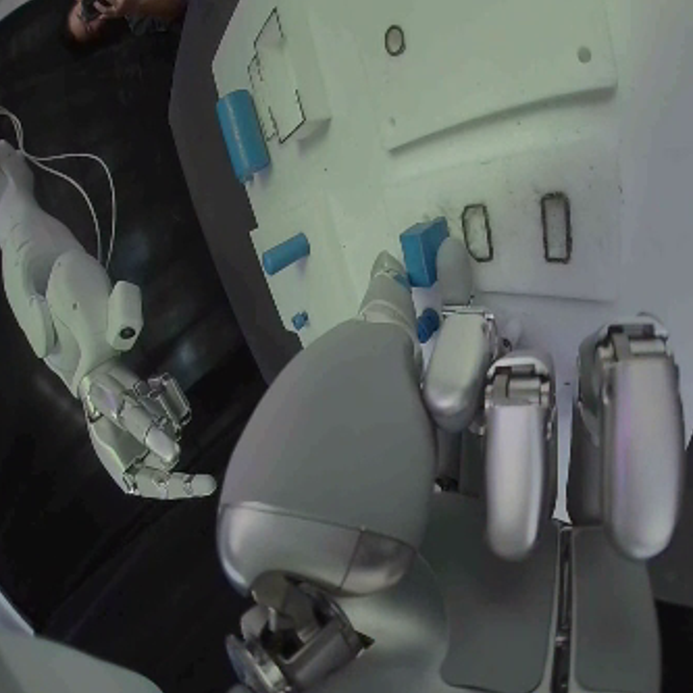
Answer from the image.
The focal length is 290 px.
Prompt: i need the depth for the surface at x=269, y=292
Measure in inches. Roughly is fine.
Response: It's roughly 15 in from the lens.

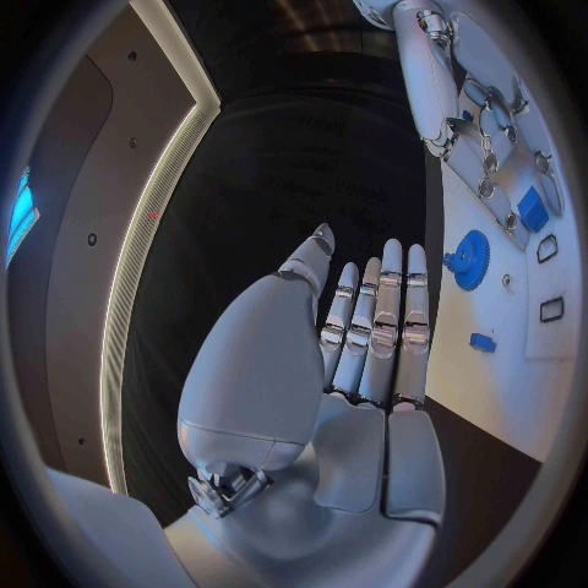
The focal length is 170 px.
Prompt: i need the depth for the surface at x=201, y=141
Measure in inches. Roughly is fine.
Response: It's roughly 41 in from the lens.

